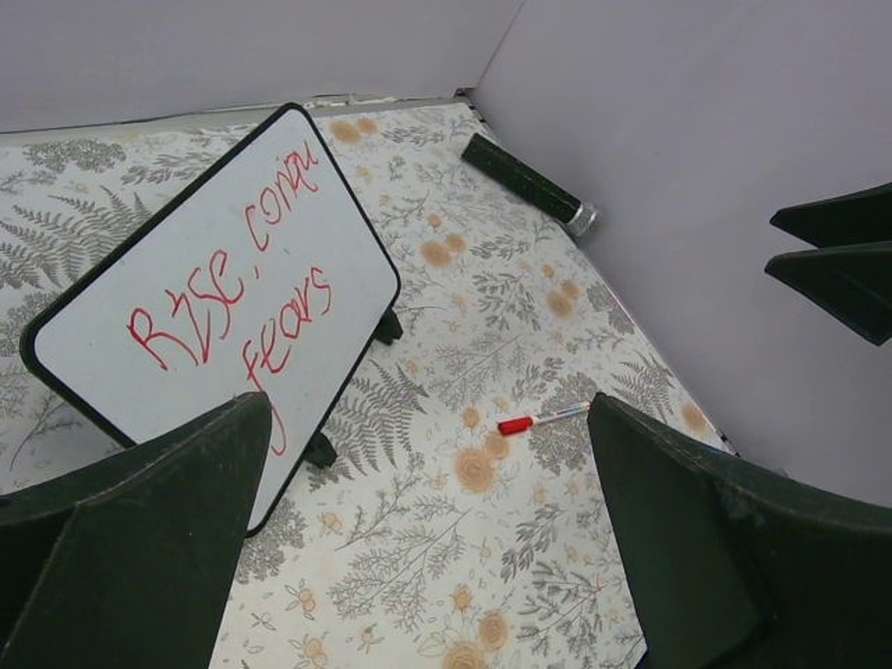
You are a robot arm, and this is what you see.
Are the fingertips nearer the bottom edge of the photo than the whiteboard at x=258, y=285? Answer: yes
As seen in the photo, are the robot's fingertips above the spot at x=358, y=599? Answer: yes
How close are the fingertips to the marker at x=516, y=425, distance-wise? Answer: 449 mm
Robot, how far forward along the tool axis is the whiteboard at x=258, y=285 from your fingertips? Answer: 214 mm
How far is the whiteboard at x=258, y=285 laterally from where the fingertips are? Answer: left 134 mm
